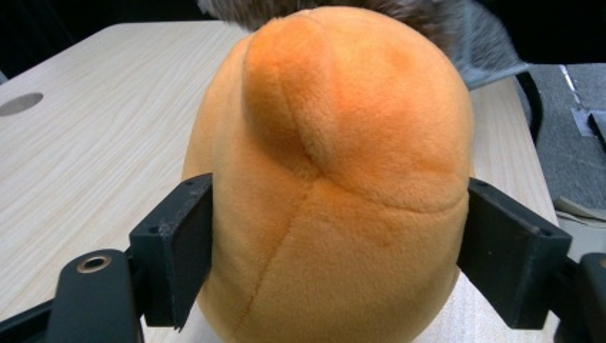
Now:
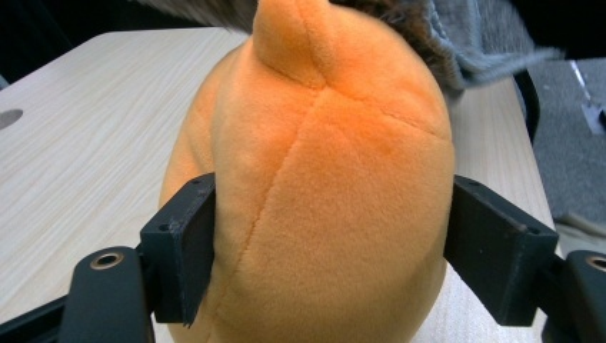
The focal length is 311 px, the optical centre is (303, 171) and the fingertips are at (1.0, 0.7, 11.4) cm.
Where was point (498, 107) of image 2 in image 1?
[499, 105]
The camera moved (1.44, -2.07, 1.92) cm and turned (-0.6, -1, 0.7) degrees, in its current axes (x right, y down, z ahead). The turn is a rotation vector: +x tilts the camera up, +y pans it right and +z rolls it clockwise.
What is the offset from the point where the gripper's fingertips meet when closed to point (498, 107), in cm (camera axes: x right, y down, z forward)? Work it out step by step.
In image 1: (499, 105)
Lens distortion: small
Without the rotation = (499, 105) rotated by (0.6, 1, -0.7) degrees = (506, 98)
Disparity in y = 98 - 107 = -9 px, too small to triangulate
Depth by eye ≈ 24.0 cm
Right of the camera ≈ 15.2 cm
Down from the camera ≈ -5.0 cm
From the fingertips = (right, down, depth) - fingertips = (15.2, -5.0, 24.0) - (1.0, 0.7, 11.4) = (14.2, -5.7, 12.6) cm
Between the fingers? no
